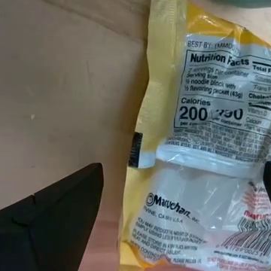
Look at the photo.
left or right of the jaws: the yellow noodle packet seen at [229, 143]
Right
